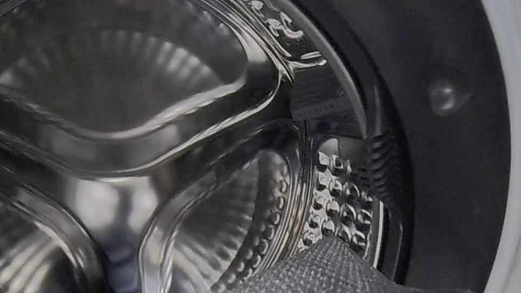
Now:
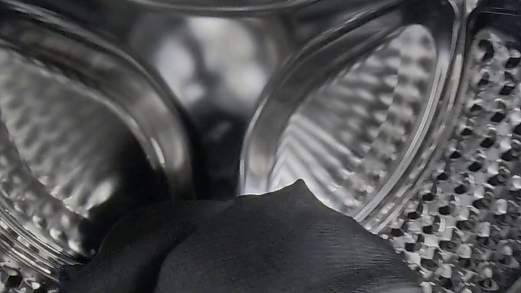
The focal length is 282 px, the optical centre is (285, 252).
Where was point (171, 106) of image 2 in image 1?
[85, 235]
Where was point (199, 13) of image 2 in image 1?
[101, 168]
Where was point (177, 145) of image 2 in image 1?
[91, 258]
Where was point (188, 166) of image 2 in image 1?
[99, 270]
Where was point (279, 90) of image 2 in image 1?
[159, 216]
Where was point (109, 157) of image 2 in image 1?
[40, 262]
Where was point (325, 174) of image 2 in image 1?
[207, 265]
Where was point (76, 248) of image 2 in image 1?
out of view
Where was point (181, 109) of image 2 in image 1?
[92, 238]
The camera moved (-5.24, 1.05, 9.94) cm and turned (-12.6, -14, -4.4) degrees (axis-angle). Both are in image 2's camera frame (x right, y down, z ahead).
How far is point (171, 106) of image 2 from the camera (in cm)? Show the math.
Same point in image 1: (85, 235)
Lens distortion: too large to triangulate
Depth ~ 18.0 cm
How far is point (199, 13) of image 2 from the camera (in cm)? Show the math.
Same point in image 1: (101, 168)
Lens distortion: too large to triangulate
Depth ~ 14.5 cm
